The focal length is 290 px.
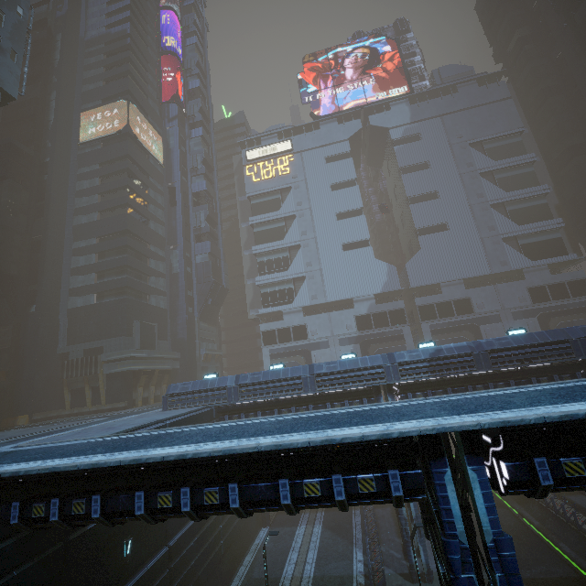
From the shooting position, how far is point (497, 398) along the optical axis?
8.87m

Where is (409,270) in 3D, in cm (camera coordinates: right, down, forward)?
(1898, -365, 4762)

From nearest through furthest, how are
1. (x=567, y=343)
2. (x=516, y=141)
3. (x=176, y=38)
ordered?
(x=567, y=343) < (x=516, y=141) < (x=176, y=38)

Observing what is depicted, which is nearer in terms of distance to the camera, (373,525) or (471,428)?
(471,428)

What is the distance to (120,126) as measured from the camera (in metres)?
44.9

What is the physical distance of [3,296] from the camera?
34438 mm

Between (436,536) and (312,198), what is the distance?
51.8 m

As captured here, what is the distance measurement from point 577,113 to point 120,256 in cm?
7435

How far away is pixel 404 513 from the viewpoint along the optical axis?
1925 cm

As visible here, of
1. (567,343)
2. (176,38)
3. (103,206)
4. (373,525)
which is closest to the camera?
(567,343)

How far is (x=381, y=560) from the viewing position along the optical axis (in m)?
19.1

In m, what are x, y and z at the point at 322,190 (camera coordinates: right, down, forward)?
(5.49, -18.83, 54.03)

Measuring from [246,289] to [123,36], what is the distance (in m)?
47.0

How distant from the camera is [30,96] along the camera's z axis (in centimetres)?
4506

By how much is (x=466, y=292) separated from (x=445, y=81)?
143 feet

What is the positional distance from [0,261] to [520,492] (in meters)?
48.5

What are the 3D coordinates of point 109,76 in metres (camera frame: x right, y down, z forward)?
(-29.49, -34.78, 47.06)

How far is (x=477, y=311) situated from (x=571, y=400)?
42680mm

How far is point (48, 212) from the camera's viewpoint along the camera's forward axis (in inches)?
1524

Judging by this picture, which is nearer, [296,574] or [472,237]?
[296,574]

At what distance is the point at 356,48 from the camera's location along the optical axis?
5988cm

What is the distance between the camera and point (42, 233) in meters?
38.1

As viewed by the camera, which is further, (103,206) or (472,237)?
(472,237)
